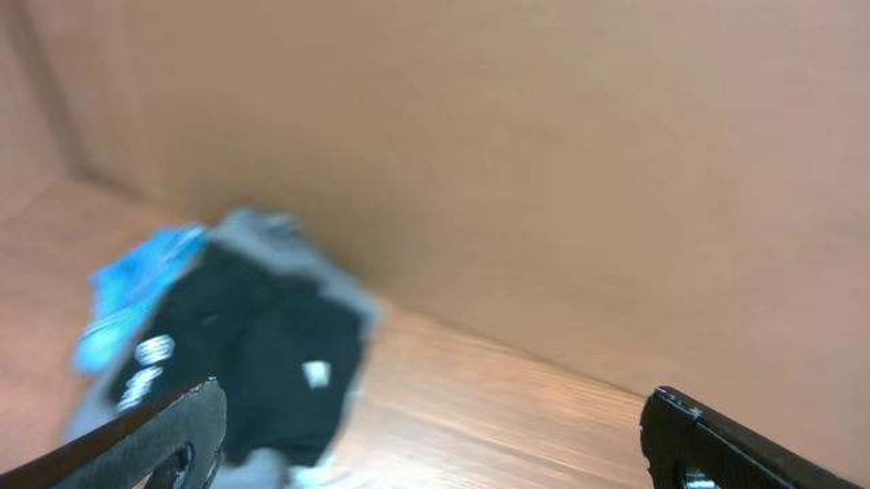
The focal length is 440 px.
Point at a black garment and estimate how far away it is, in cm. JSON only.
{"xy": [249, 321], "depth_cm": 46.4}
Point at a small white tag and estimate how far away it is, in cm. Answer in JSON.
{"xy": [316, 368], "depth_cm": 48.6}
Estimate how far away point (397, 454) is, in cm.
55.6
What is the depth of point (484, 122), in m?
0.44
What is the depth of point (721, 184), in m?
0.44
